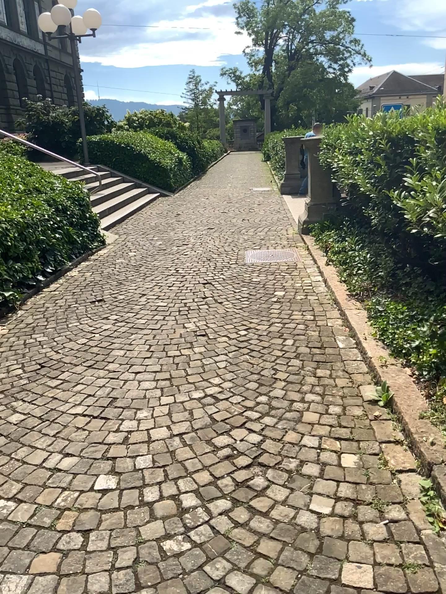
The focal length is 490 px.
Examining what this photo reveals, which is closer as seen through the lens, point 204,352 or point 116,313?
point 204,352

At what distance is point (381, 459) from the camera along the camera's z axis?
2229 millimetres

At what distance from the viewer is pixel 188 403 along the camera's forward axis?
2799 mm

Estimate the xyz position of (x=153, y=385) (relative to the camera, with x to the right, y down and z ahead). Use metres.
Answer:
(-0.42, 0.58, 3.03)

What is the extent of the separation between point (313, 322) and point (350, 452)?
1699 millimetres

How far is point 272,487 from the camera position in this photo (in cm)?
209

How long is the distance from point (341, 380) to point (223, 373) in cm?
73

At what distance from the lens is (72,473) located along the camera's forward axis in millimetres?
2225

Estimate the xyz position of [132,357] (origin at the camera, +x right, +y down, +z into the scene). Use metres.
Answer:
(-0.62, 0.47, 3.44)

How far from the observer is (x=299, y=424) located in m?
2.55

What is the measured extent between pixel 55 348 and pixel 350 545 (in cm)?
262

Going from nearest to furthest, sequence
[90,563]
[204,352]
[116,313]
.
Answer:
1. [90,563]
2. [204,352]
3. [116,313]

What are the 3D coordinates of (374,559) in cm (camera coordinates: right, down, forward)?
(52, 93, 171)

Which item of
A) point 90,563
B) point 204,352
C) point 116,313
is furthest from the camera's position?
point 116,313

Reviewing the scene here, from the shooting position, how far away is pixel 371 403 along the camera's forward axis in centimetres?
269

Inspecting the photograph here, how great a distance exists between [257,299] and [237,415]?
1.95 m

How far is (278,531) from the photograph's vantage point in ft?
6.10

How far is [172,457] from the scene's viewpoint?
232 centimetres

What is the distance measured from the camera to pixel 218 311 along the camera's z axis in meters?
4.27

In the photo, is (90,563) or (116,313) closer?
(90,563)

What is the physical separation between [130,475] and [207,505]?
40 centimetres

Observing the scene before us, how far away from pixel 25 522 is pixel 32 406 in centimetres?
97
